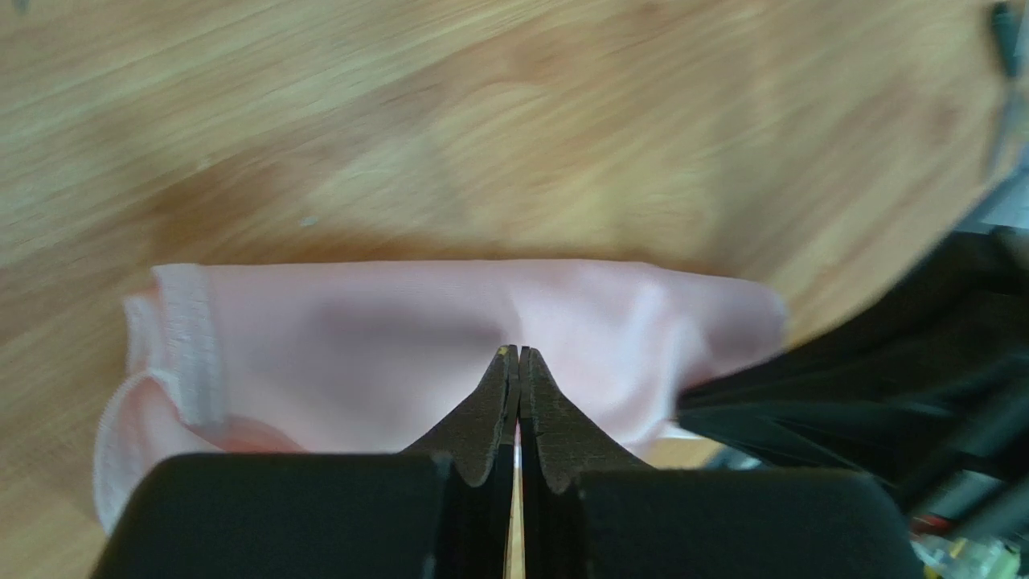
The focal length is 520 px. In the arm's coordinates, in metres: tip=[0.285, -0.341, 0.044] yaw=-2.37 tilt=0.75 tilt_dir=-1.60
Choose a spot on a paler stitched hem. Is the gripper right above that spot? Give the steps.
Paler stitched hem: pixel (194, 350)
Spot straight below the gripper: (477, 329)
Error right in the picture ~ -0.077 m
Error up in the picture ~ 0.012 m (measured parallel to the ground, though from here the point appears below the landing spot)
Picture right, in the arm's axes = (cos(yaw), sin(yaw)) = (cos(-2.37), sin(-2.37)) = (-0.717, -0.697)
Picture up, in the arm's axes = (-sin(yaw), cos(yaw)) = (0.697, -0.717)
Move = error right * picture right + error up * picture up = -0.077 * (-0.717, -0.697) + 0.012 * (0.697, -0.717) = (0.064, 0.045) m
Goal = tip + move = (0.285, -0.341) + (0.064, 0.045) = (0.349, -0.296) m
Length of the move = sqrt(0.064**2 + 0.045**2) = 0.078 m
Lined up (within 0.02 m)? 0.078 >= 0.02, so no
